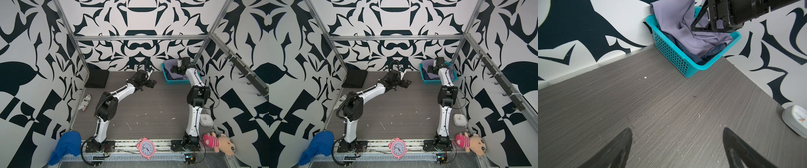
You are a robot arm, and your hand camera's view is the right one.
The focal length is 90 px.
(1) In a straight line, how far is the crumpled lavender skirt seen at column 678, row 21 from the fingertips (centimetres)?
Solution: 41.3 cm
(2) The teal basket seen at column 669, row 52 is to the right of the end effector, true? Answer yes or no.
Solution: No
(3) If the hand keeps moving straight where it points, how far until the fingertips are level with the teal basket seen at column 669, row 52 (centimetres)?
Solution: 27.7 cm
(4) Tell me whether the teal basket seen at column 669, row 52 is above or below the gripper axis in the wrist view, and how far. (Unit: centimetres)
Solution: 2.3 cm up
